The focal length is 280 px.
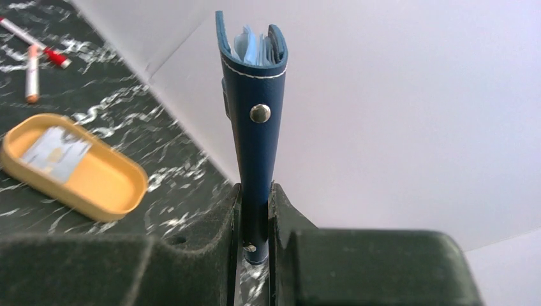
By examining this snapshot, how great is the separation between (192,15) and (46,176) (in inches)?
16.52

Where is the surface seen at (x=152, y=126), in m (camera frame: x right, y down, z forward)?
(-0.264, -0.065, 0.612)

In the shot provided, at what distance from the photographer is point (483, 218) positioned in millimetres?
603

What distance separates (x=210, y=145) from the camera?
707 mm

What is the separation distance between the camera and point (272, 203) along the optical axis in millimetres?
109

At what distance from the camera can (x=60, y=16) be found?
0.578 m

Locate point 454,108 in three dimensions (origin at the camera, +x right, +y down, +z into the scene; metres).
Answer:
(0.357, -0.092, 0.533)

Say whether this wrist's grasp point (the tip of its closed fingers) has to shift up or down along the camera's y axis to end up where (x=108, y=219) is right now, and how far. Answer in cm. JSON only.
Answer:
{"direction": "down", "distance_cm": 8.0}

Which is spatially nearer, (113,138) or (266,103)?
(266,103)

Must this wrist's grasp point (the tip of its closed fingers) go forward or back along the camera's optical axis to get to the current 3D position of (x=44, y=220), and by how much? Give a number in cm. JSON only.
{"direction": "forward", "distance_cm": 22.3}

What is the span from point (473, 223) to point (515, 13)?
421 mm

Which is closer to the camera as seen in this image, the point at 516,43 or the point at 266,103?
the point at 266,103

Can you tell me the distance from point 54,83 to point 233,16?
356 mm

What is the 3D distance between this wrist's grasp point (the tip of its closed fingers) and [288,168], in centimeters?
52.8

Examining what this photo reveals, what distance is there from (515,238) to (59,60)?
99.2 centimetres

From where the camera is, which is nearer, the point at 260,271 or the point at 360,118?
the point at 360,118

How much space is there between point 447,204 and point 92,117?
0.753m

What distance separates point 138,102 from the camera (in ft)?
2.032

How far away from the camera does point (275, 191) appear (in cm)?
12.5

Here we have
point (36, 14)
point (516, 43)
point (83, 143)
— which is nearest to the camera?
point (83, 143)

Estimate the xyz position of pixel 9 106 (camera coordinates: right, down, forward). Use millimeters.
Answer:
(-395, -75, 414)

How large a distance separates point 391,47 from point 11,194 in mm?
645

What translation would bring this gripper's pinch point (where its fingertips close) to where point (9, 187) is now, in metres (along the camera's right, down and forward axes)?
(-0.339, 0.025, 0.213)

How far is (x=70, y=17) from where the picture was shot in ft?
1.959

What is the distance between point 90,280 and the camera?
0.030m

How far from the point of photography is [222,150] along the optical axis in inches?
27.74

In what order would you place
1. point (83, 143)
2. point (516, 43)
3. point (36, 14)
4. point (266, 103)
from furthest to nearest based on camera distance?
point (36, 14) > point (516, 43) > point (83, 143) > point (266, 103)
